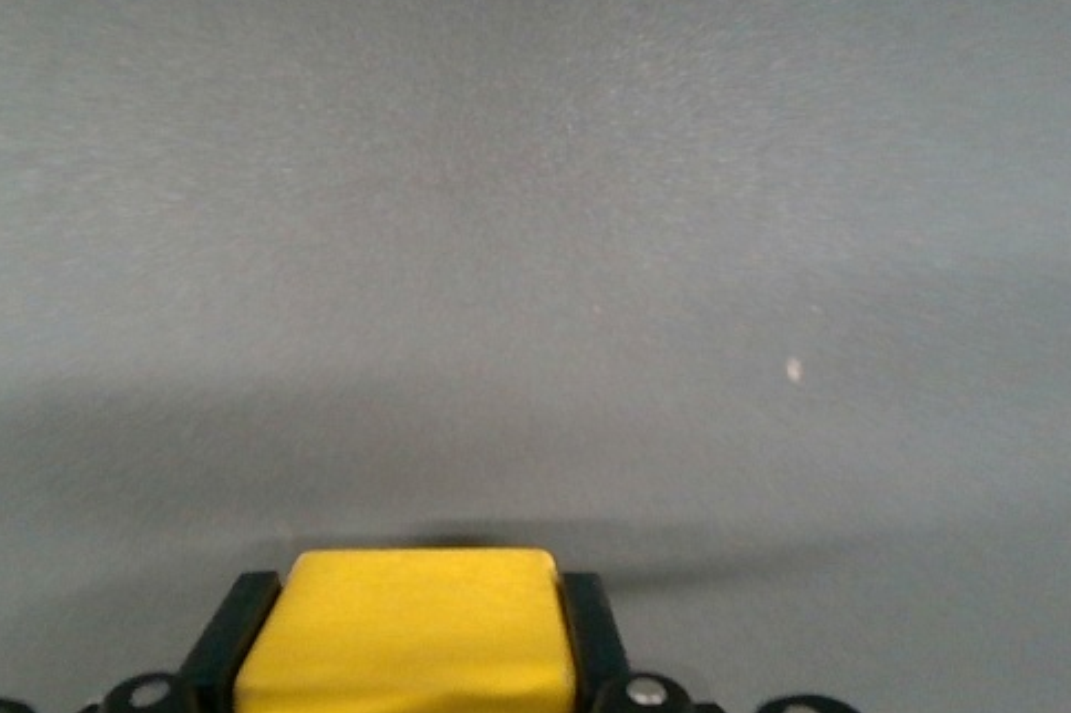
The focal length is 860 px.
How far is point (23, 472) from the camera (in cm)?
19.3
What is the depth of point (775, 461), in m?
0.195
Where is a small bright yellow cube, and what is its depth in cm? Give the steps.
Position in the image: (403, 687)
Opposite edges: (235, 701), (572, 701)
Size in the image = 572 - 235 = 337 px
Real size ≈ 4.8 cm
Depth = focal length * real size / size in the image = 860 * 4.8 / 337 = 12.2 cm
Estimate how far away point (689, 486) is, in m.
0.195
